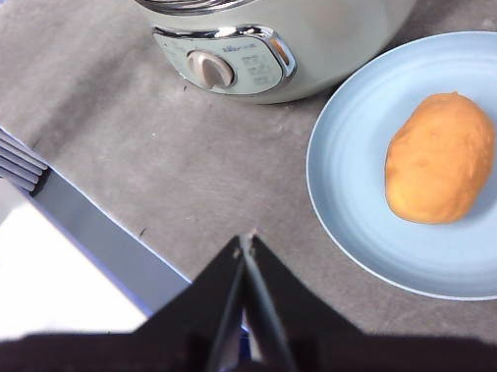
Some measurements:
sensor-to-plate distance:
28 cm
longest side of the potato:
9 cm
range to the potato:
27 cm
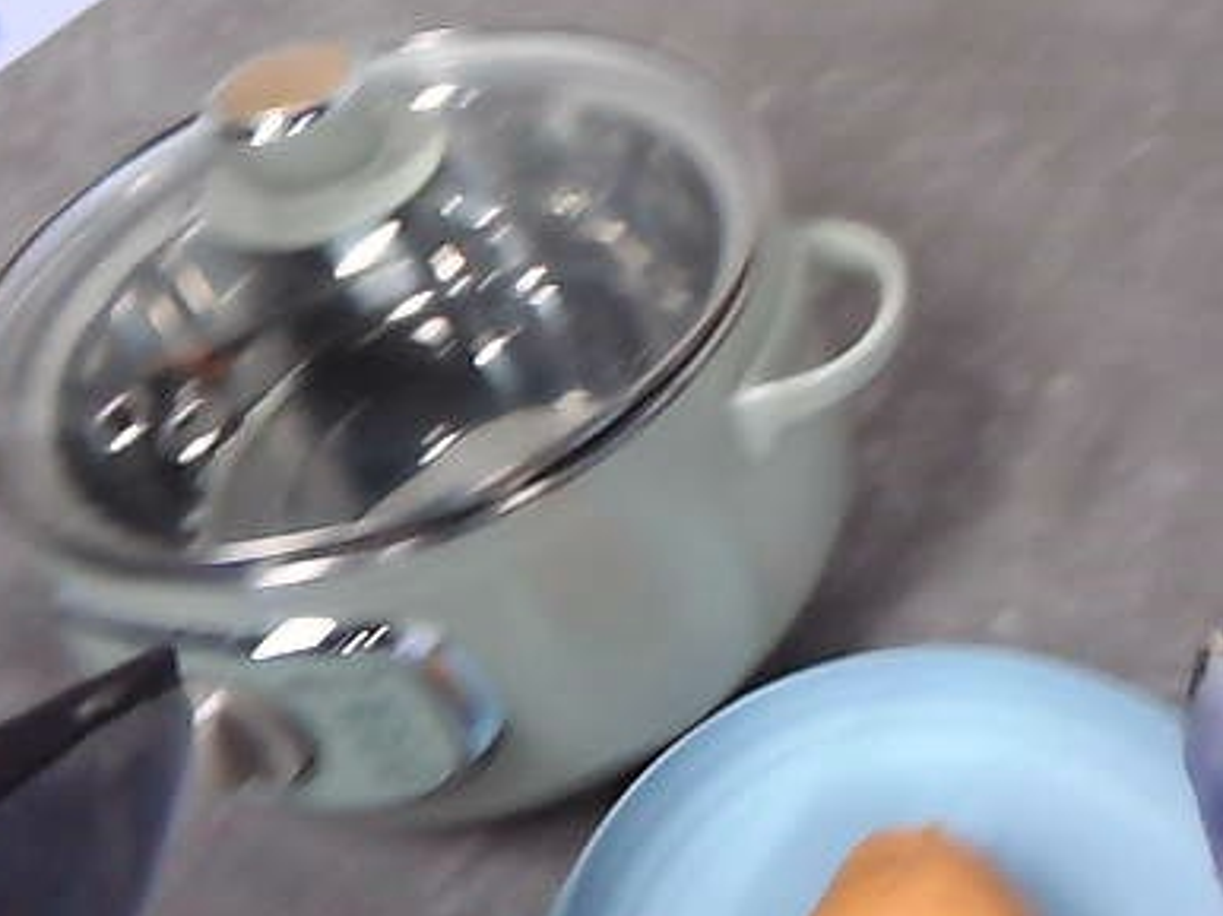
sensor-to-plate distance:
40 cm
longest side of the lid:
22 cm
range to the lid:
51 cm
